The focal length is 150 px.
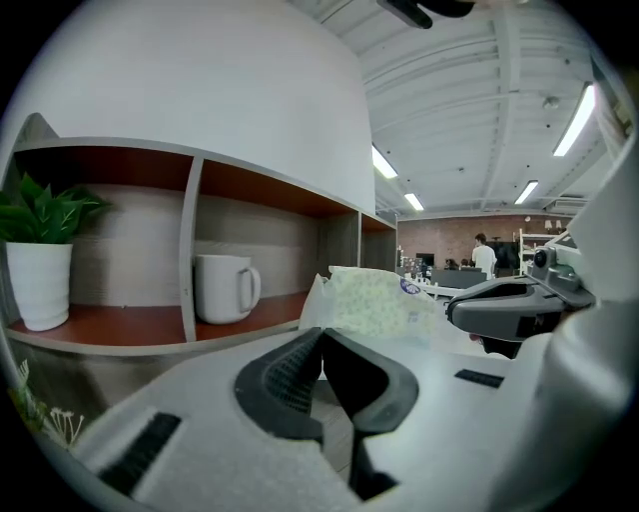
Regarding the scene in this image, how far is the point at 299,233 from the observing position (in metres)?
0.378

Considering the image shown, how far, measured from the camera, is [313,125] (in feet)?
1.271

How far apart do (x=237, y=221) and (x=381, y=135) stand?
8.163 feet

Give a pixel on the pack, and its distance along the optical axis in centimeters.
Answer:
(374, 299), 12.9 centimeters

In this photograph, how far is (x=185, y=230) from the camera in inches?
4.74

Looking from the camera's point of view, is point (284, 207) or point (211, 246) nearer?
point (211, 246)

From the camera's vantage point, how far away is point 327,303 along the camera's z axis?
109mm

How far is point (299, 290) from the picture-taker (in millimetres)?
379

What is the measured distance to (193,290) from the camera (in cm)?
16.5

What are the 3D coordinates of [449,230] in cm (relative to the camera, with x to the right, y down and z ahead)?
(386.8, -73.9, 367.9)

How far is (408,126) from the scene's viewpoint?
150.1 cm

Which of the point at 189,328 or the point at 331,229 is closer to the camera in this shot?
the point at 189,328

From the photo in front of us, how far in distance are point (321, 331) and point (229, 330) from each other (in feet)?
0.457

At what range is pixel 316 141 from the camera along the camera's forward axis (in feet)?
1.308

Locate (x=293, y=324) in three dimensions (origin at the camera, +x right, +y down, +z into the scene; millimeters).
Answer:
(-41, 105, 214)

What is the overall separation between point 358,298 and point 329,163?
46.0cm

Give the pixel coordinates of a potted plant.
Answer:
(40, 271)

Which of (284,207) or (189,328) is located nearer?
(189,328)

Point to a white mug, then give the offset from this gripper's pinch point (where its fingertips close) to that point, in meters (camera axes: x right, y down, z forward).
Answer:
[225, 289], offset (-0.129, -0.010, 0.061)

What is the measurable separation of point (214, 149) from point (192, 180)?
177mm
